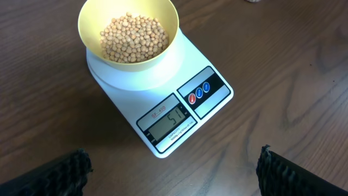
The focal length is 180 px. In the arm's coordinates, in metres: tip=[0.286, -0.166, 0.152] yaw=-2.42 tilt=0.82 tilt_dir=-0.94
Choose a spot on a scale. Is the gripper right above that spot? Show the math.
Scale: pixel (130, 101)
Spot straight below the gripper: (163, 163)
Error right in the picture: about -0.048 m
Error up in the picture: about 0.080 m
Picture right, in the arm's axes = (cos(yaw), sin(yaw)) = (cos(-2.42), sin(-2.42)) = (-0.751, -0.661)
Picture up, in the arm's axes = (-sin(yaw), cos(yaw)) = (0.661, -0.751)
Move = error right * picture right + error up * picture up = -0.048 * (-0.751, -0.661) + 0.080 * (0.661, -0.751) = (0.089, -0.028) m
New position = tip + move = (0.286, -0.166) + (0.089, -0.028) = (0.375, -0.194) m
Distance to move = sqrt(0.089^2 + (-0.028)^2) = 0.093 m
Lined up (within 0.02 m)? 0.093 >= 0.02, so no
